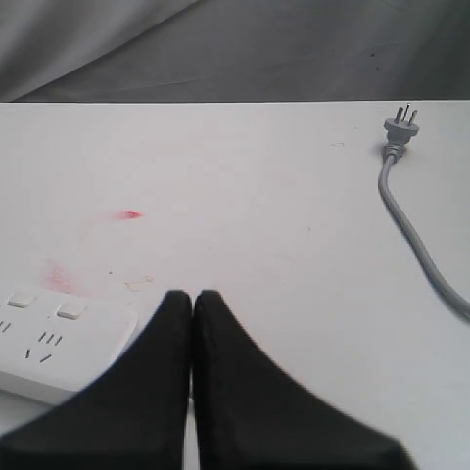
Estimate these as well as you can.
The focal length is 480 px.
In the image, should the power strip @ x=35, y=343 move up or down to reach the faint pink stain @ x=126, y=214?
up
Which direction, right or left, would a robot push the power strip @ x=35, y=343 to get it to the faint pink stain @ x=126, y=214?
right
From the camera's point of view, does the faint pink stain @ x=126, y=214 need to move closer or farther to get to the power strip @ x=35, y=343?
closer
